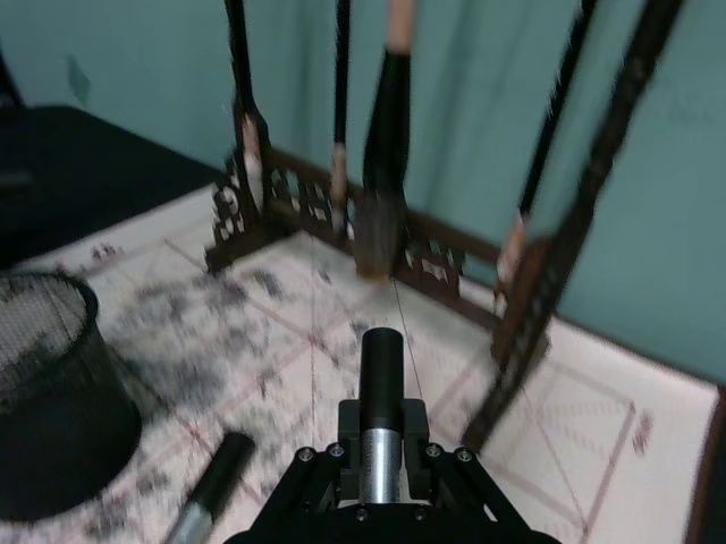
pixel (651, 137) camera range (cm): 28.0
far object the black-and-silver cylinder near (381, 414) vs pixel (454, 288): pixel (454, 288)
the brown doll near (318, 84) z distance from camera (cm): Not in this picture
